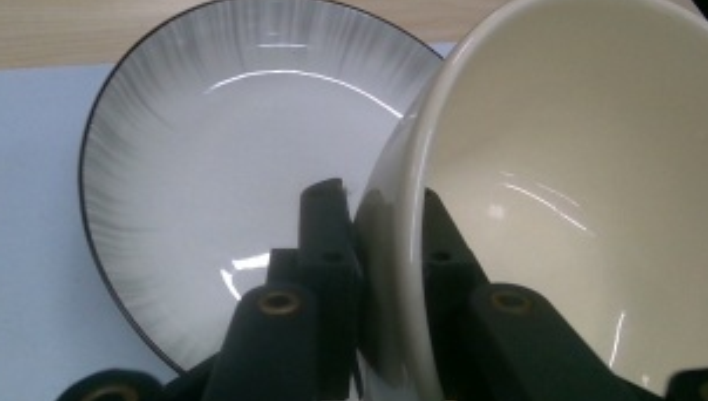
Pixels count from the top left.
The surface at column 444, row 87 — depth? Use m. approx. 0.085 metres
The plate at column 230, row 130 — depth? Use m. approx. 0.214 metres
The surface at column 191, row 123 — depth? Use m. approx. 0.205 metres
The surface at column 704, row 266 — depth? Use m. approx. 0.116 metres
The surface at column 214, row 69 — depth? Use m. approx. 0.215 metres
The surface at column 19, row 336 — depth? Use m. approx. 0.159 metres
